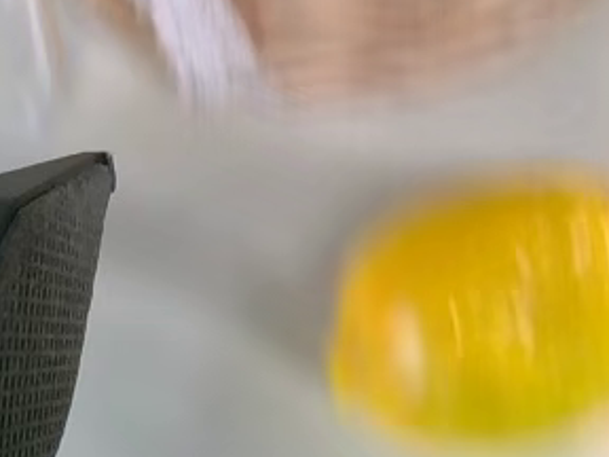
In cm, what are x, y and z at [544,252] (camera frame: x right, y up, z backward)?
(4.3, -0.4, -14.9)

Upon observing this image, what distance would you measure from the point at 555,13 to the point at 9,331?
188 mm

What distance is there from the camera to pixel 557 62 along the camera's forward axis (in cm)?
21.6

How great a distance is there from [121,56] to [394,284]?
0.365 ft

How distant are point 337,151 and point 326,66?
2.1 centimetres

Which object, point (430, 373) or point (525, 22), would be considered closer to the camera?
point (430, 373)

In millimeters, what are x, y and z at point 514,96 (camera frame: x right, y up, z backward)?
(54, 34, -213)

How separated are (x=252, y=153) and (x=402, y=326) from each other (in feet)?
0.251

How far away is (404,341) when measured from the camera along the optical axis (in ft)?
0.490

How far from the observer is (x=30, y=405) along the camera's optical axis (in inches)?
3.15

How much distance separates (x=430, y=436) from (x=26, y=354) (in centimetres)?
9.6

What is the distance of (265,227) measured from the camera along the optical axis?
201mm

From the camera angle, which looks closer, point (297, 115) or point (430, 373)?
point (430, 373)

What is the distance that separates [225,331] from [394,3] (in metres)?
0.083

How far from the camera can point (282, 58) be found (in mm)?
200

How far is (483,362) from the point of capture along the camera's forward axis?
14.7cm

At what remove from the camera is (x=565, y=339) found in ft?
0.492

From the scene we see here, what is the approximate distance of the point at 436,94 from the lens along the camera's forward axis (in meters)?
0.214

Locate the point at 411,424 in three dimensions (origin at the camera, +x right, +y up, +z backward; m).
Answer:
(0.019, -0.035, -0.156)

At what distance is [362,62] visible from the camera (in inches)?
8.07
